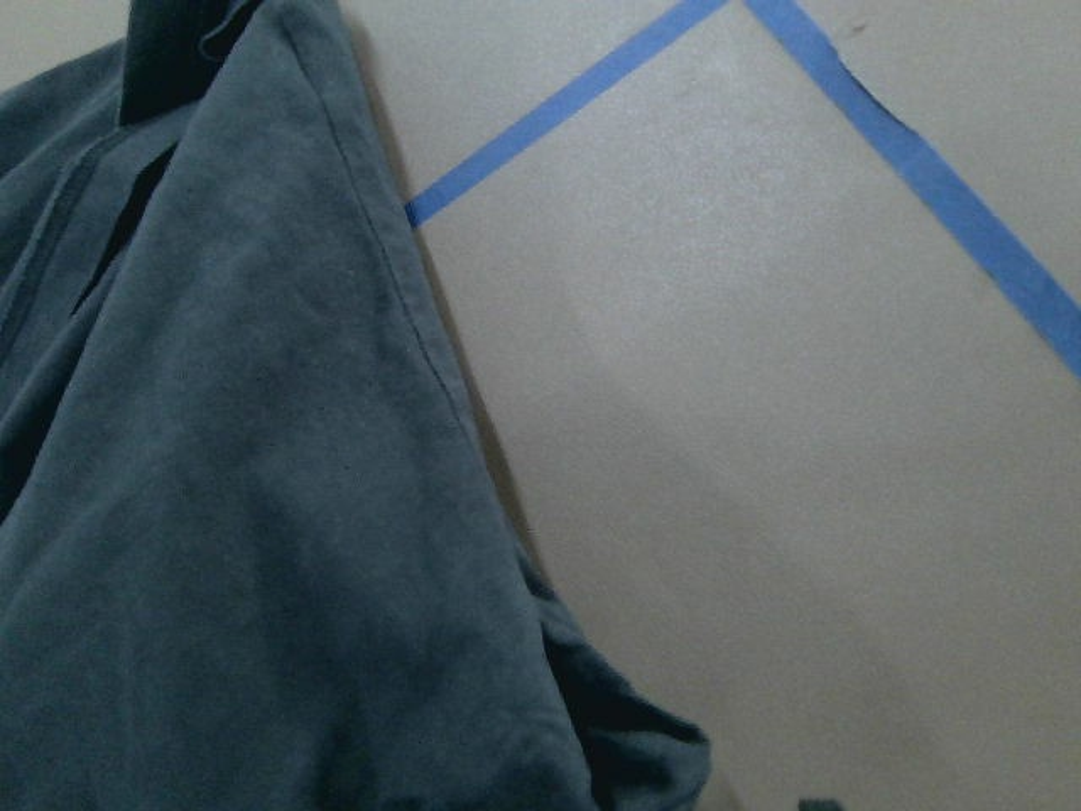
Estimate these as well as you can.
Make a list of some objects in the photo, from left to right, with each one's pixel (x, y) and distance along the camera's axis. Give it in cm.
1. dark gray cloth: [259, 548]; 18.6 cm
2. blue tape: [598, 78]; 22.9 cm
3. blue tape: [1027, 284]; 17.2 cm

